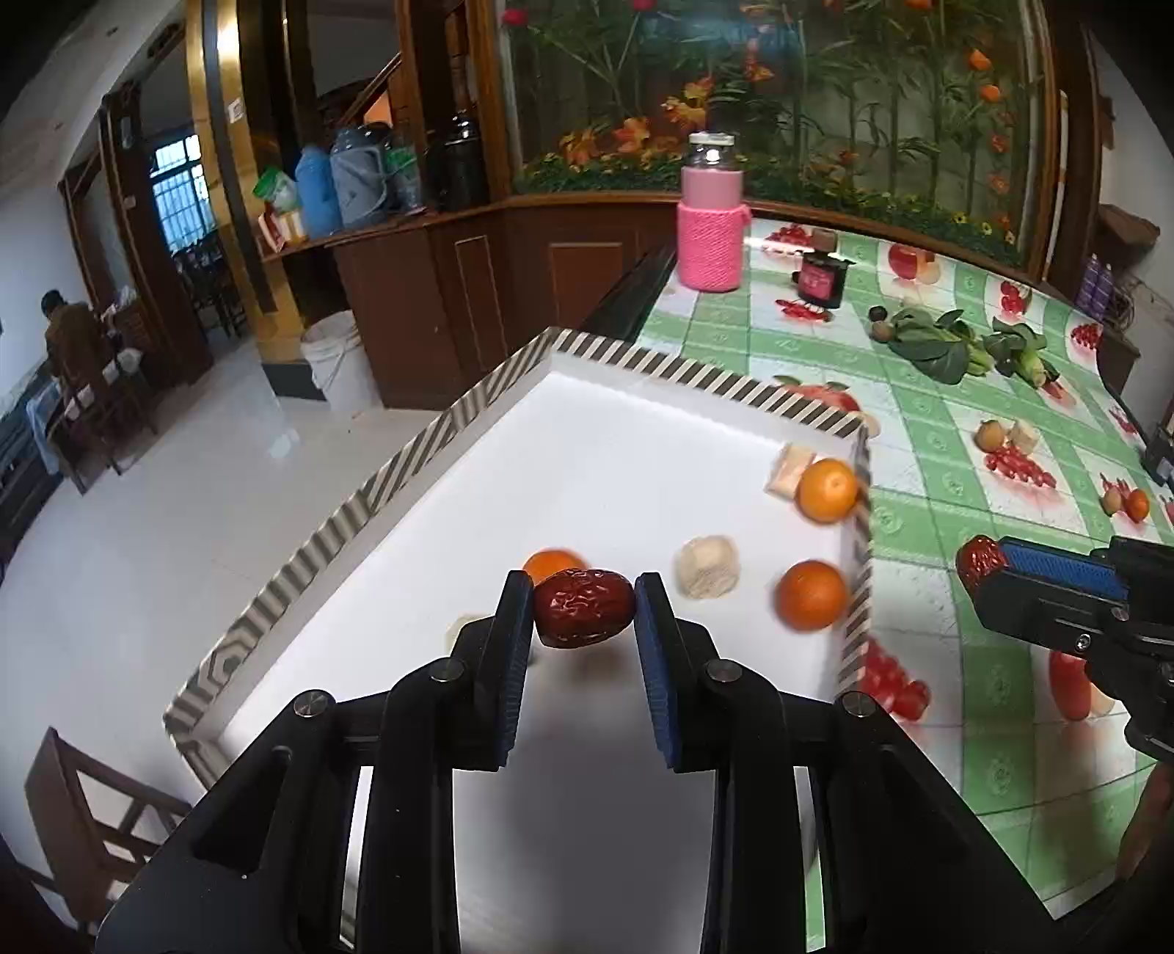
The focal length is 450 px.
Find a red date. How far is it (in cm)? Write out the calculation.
Pixel: (580, 607)
Endpoints: (584, 569), (584, 645)
Span in the image = 645 - 569 = 76 px
Real span ≈ 2.0 cm
Distance from the camera = focal length × real span / span in the image = 450 × 2.0 / 76 = 11.8 cm
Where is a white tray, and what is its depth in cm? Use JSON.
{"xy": [601, 448], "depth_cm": 26.9}
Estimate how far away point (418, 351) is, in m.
1.485
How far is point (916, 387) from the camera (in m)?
0.324
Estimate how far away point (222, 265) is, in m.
2.497
